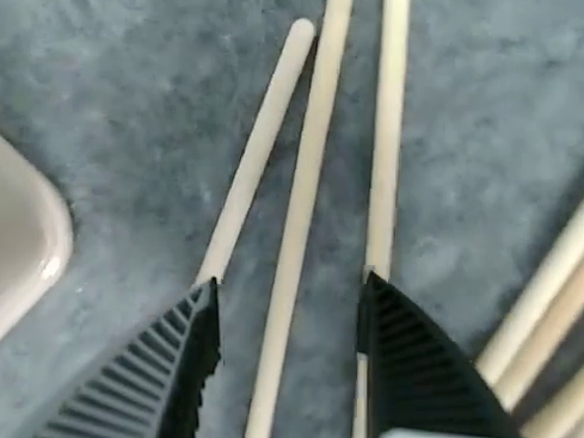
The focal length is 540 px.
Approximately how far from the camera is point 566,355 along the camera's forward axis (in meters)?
0.134

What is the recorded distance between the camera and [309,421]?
0.150 m

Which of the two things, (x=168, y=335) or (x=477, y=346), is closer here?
(x=168, y=335)

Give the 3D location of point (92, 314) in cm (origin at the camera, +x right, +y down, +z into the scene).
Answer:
(-5.5, 2.6, 14.6)

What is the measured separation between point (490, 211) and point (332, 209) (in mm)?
37

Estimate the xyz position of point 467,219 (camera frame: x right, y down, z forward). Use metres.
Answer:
(0.041, 0.000, 0.132)

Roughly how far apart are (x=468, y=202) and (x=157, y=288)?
3.25 inches

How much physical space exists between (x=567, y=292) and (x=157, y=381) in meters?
0.094

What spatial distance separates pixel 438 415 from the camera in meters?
0.086

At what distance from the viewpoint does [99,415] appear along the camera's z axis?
0.276 ft

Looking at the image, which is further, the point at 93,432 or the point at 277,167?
the point at 277,167

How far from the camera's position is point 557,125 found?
0.125 m

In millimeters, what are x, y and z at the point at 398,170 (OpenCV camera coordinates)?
(25, -12, 129)

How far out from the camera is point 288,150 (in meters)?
0.131

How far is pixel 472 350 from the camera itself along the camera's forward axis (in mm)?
142

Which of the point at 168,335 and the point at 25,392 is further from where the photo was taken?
the point at 25,392

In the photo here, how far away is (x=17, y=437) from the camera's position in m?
0.079

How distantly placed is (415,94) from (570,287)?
5.6 cm

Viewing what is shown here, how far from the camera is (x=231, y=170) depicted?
0.135 m

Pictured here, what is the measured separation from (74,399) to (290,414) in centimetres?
7.5
